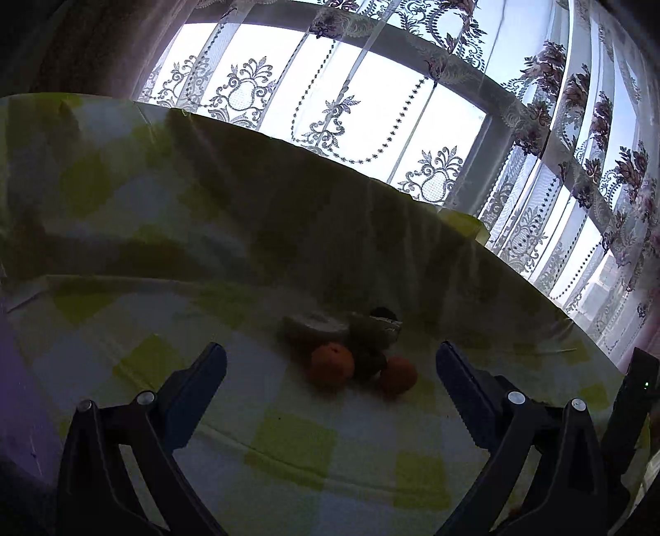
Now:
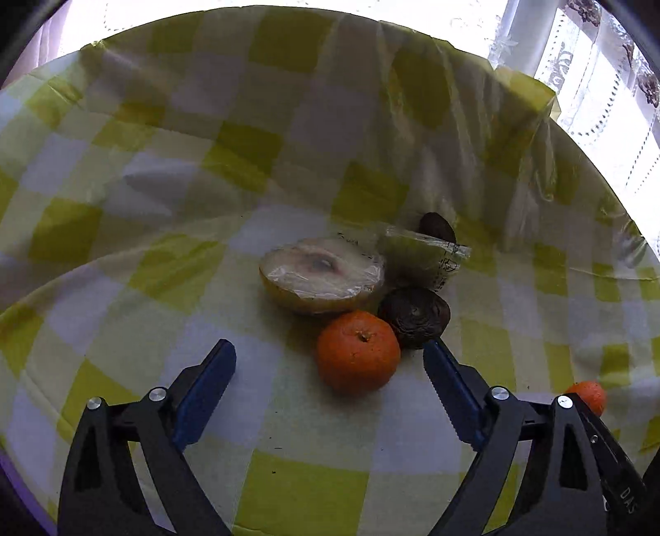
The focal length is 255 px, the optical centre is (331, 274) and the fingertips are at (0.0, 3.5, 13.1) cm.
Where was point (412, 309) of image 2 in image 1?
[365, 353]
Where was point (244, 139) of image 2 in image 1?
[274, 241]
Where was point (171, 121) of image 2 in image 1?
[230, 209]
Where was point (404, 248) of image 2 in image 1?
[362, 319]
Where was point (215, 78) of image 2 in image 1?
[264, 193]
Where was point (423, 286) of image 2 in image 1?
[372, 346]
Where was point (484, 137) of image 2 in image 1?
[424, 258]
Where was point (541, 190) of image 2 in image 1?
[468, 294]
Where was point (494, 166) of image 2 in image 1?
[431, 278]
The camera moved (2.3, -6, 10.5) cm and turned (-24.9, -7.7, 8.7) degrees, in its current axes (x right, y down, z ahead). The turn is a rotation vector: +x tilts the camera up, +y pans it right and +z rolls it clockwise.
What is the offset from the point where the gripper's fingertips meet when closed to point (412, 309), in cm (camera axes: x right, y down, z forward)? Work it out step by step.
Match in image 1: (365, 353)
Lens distortion: small
Without the rotation = (365, 353) rotated by (24.9, 7.7, -8.7) degrees = (403, 232)
Parallax in y = 232 - 309 = -77 px
Pixels from centre = 232 - 274 = -42 px
Depth = (focal length * move down - pixels from centre * move ahead) / parallax = (255 * (-6) - (-42) * 10.5) / (-77) = (-1530 - (-441)) / (-77) = -1089 / (-77) = 14.1 cm
Right of the camera ≈ 4.7 cm
Down from the camera ≈ 2.1 cm
Offset = (right, down, depth) - fingertips = (4.7, 2.1, 14.1) - (0.0, 3.5, 13.1) = (4.7, -1.4, 1.0) cm
Between the fingers? maybe
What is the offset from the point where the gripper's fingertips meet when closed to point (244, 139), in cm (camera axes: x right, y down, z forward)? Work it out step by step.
Match in image 1: (274, 241)
Lens distortion: too large to triangulate
Depth ≈ 17.9 cm
Right of the camera ≈ -7.1 cm
Down from the camera ≈ -11.1 cm
Offset = (right, down, depth) - fingertips = (-7.1, -11.1, 17.9) - (0.0, 3.5, 13.1) = (-7.1, -14.6, 4.8) cm
Between the fingers? no
